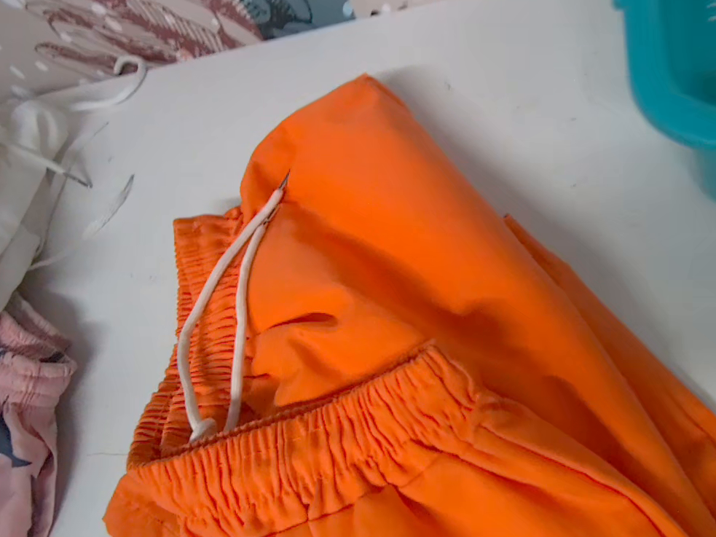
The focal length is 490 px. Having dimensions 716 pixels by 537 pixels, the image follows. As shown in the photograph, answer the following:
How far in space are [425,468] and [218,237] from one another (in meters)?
0.187

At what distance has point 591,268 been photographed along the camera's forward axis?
0.229m

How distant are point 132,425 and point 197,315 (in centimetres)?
8.8

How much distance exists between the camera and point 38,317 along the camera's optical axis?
38.1cm

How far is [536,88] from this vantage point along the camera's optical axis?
0.929 feet

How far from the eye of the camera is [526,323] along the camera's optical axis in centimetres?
20.4

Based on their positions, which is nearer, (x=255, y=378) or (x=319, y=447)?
(x=319, y=447)

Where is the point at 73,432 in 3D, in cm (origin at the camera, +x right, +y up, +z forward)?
(-16.9, -9.6, 35.5)

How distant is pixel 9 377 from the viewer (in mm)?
350

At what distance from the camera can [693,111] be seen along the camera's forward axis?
0.138m

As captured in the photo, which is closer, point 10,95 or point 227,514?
point 227,514

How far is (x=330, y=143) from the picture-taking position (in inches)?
11.30

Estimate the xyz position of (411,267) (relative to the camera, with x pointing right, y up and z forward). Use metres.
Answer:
(0.028, 0.000, 0.242)

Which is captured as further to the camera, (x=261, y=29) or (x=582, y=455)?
(x=261, y=29)

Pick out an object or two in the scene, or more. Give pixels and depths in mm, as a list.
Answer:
- orange shorts (463, 254): 225 mm

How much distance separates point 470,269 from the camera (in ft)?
0.728

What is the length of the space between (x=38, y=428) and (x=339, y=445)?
22.0cm

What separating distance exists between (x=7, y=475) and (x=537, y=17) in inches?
15.80
